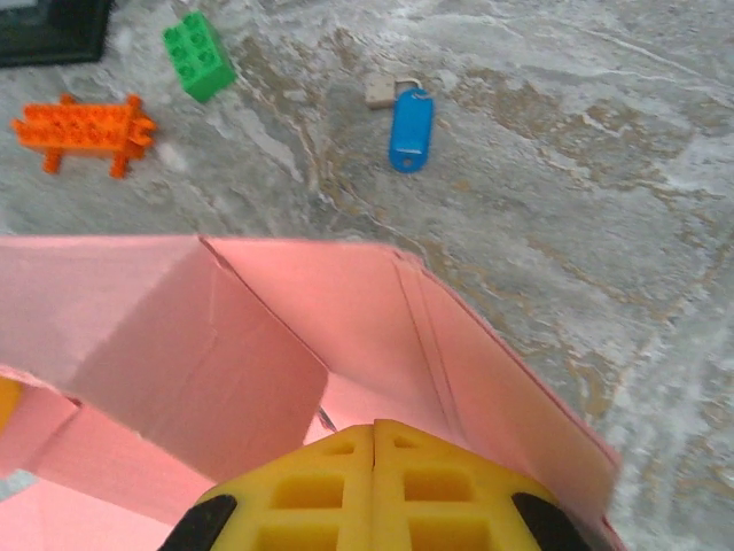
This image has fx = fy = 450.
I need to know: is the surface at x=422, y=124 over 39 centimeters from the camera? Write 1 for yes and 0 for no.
0
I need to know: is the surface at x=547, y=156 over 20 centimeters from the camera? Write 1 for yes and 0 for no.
1
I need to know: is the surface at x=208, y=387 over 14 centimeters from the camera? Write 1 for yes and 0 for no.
0
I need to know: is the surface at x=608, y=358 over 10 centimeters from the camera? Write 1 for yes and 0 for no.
1
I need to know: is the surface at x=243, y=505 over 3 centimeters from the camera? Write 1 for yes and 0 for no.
1
